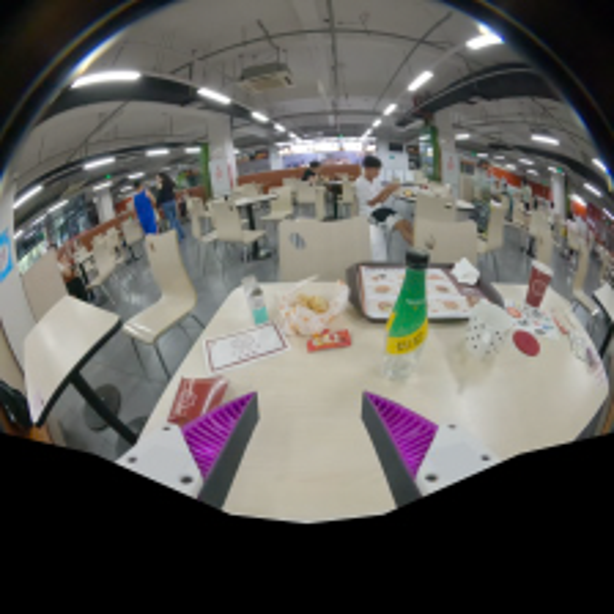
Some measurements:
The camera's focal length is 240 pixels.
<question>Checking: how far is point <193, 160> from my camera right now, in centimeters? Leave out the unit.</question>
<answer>602.5</answer>
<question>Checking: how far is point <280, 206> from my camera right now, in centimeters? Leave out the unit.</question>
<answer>305.3</answer>
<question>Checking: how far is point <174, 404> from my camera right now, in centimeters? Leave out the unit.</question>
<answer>29.4</answer>
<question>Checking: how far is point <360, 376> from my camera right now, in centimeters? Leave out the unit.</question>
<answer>37.7</answer>
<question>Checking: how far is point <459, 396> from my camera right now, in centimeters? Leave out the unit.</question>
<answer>30.7</answer>
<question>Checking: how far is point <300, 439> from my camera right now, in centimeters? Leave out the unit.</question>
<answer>29.0</answer>
